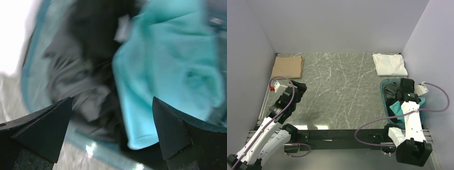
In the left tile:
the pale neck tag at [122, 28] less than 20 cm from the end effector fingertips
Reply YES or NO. YES.
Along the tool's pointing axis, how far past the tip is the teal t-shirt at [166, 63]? 6.7 cm.
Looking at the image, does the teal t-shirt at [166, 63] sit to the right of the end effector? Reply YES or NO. YES.
